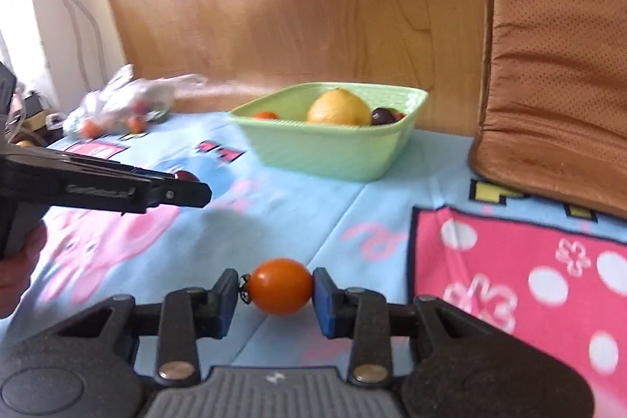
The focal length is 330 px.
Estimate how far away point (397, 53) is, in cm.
36.7
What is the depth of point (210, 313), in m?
0.09
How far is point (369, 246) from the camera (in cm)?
19.7
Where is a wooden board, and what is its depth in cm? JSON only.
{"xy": [260, 4], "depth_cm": 42.2}
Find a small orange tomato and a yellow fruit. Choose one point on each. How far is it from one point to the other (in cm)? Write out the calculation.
Small orange tomato: pixel (280, 286), depth ~ 12.7 cm
Yellow fruit: pixel (338, 106), depth ~ 28.4 cm
Difference across the image ~ 13.1 cm
Depth difference = 28.4 - 12.7 = 15.7 cm
Distance = sqrt(difference across the image**2 + depth difference**2) = sqrt(13.1**2 + 15.7**2) = 20.4 cm
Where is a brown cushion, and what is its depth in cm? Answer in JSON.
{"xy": [526, 119], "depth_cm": 28.3}
